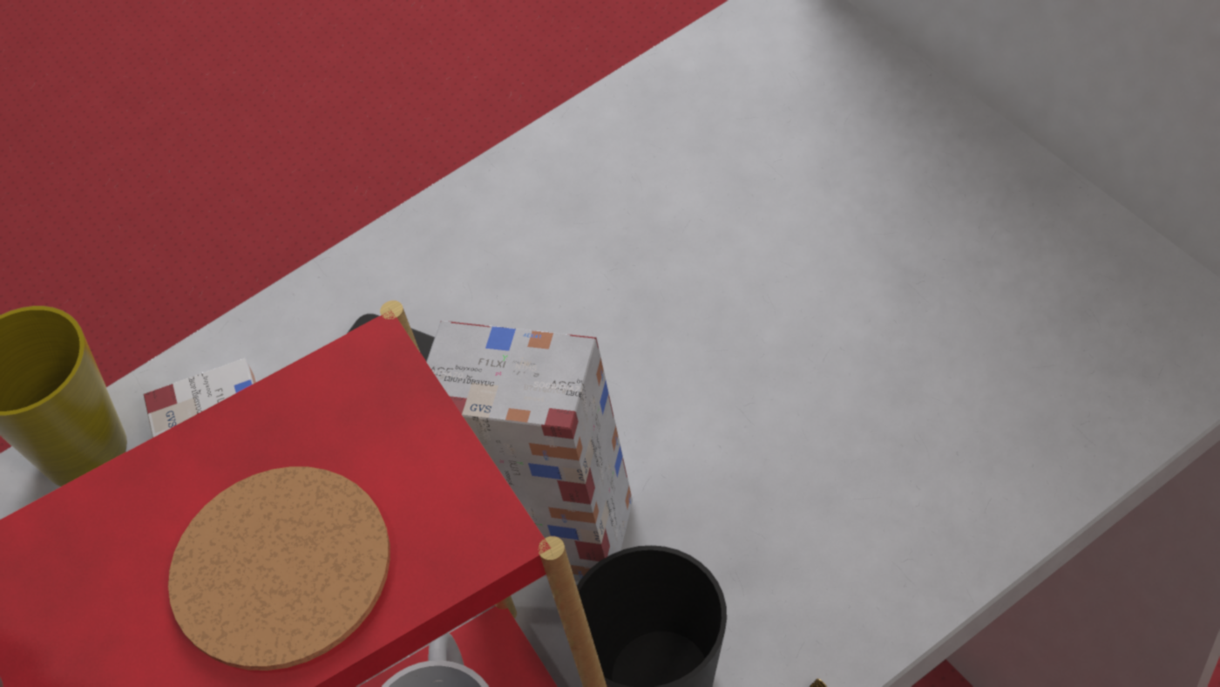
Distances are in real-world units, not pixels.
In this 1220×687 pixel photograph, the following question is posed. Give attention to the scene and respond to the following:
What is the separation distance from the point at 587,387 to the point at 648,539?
0.568 ft

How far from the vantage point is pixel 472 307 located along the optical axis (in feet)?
3.872

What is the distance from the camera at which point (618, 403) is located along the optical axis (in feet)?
3.662

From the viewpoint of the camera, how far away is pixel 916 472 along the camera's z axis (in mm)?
1056

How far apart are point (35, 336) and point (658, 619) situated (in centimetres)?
45.9

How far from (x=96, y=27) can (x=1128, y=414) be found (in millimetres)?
2262

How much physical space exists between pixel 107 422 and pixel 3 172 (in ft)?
5.703

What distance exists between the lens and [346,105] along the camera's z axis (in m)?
2.675

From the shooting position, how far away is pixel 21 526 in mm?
731

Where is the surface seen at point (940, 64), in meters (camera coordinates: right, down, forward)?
(0.252, -0.213, 1.254)

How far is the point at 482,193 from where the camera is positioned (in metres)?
1.243

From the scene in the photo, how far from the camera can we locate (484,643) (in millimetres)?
1003

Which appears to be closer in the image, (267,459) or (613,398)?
(267,459)

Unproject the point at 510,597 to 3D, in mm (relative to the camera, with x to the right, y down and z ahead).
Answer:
(-61, 156, 1013)

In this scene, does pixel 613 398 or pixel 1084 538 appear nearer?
pixel 1084 538

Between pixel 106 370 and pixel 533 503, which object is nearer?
pixel 533 503

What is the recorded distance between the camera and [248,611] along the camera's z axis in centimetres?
68.6

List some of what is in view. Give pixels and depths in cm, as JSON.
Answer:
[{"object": "coaster", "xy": [279, 568], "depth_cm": 69.7}]
